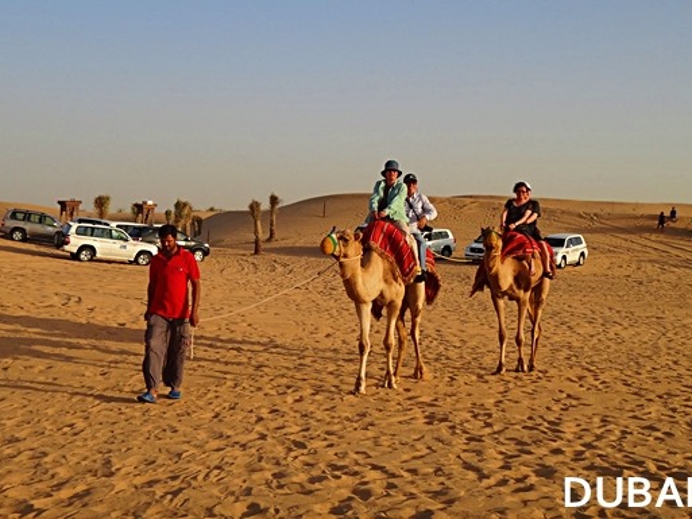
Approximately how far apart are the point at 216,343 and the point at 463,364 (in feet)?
14.6

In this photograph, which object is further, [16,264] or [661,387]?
[16,264]

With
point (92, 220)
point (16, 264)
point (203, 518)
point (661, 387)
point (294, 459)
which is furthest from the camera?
point (92, 220)

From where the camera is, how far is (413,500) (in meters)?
5.60

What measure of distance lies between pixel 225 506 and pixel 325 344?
7.87m

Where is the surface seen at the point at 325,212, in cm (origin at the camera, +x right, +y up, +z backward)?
(-192, 448, -6948)

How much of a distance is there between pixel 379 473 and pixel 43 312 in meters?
11.9

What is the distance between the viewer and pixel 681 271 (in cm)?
3401

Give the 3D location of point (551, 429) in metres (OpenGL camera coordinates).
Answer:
(2.18, -1.80, -7.72)

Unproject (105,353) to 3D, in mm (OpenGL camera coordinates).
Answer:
(-3897, -1533, -11945)

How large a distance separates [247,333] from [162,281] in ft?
18.8

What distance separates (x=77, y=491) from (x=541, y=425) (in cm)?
470

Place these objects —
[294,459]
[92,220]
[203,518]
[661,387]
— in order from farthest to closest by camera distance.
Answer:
1. [92,220]
2. [661,387]
3. [294,459]
4. [203,518]

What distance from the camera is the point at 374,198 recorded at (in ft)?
33.8

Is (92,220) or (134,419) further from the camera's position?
(92,220)

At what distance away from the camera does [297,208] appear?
254 ft

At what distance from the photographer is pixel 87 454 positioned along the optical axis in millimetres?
6860

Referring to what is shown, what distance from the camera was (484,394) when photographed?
944cm

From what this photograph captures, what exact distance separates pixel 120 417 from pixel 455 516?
438 centimetres

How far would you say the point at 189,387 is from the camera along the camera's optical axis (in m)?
9.67

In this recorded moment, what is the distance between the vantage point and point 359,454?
6.79 metres

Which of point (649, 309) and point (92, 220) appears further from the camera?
point (92, 220)

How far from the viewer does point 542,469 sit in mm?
6338
